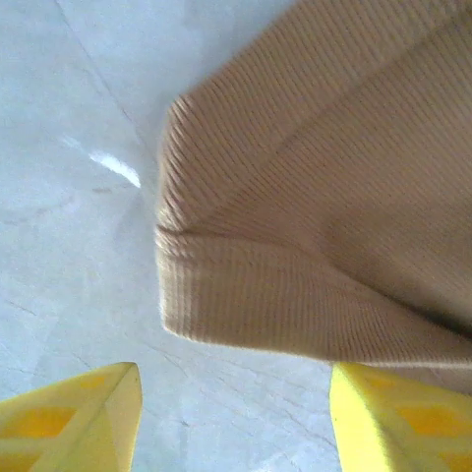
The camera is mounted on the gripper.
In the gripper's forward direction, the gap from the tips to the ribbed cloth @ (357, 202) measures 3.5 cm.
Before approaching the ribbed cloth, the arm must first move 3.5 cm to the right and 3.3 cm up.
